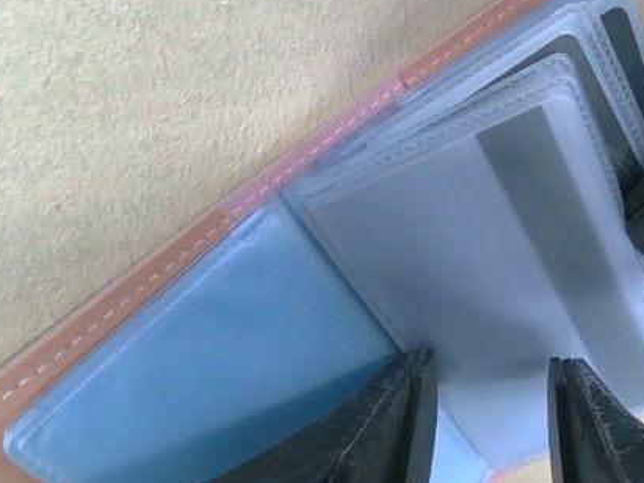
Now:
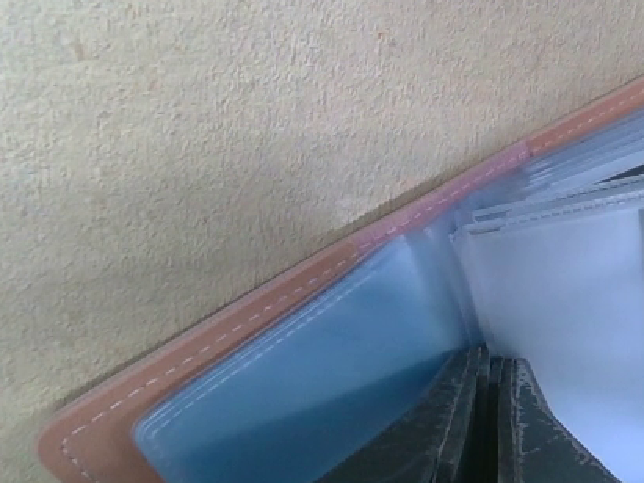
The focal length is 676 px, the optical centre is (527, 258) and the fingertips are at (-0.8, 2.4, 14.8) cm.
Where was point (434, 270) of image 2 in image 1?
[315, 232]
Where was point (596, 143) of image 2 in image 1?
[467, 63]
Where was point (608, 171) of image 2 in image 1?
[462, 93]
